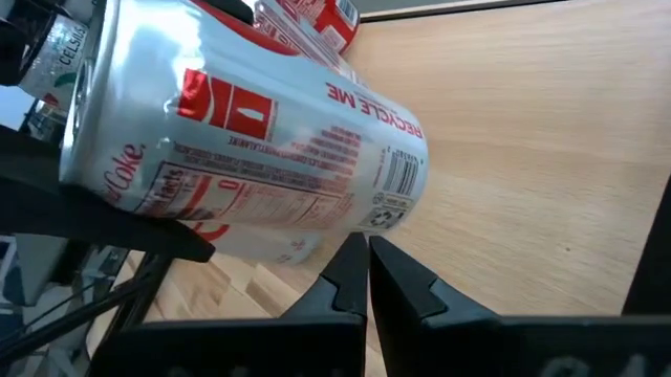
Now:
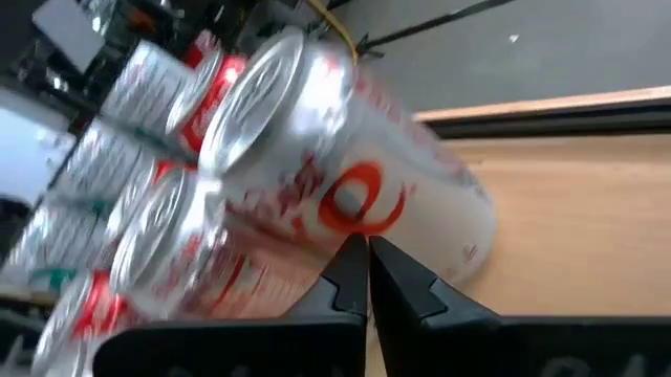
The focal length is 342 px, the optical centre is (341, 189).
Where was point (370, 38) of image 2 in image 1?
out of view
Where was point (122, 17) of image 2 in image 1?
out of view
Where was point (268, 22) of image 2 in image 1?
out of view
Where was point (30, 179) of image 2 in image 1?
out of view
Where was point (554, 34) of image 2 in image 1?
out of view
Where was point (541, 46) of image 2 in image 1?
out of view
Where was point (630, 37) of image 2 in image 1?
out of view
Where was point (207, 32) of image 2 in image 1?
out of view
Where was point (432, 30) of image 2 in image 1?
out of view
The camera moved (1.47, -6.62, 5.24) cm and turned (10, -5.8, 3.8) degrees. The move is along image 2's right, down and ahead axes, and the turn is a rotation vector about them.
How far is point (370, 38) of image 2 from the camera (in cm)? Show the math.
In image 1: out of view, so can't triangulate
Estimated depth: about 227.3 cm
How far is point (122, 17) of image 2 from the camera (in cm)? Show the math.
In image 1: out of view, so can't triangulate
Estimated depth: about 215.6 cm
